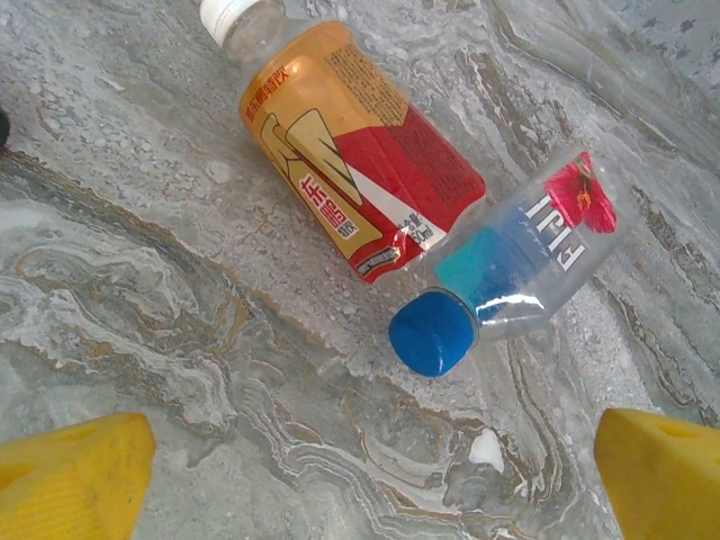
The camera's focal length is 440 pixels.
pixel x=620, y=272 z-depth = 11.7 in
dist pixel x=275, y=371 to pixel x=620, y=272 = 9.7 in
pixel x=636, y=264-pixel x=655, y=82 closer to camera = pixel x=636, y=264
which farther pixel x=275, y=371 vs pixel x=573, y=378 = pixel x=573, y=378
camera-to-pixel x=308, y=241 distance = 7.8 in
d(pixel x=541, y=450, pixel x=573, y=378) = 1.9 in
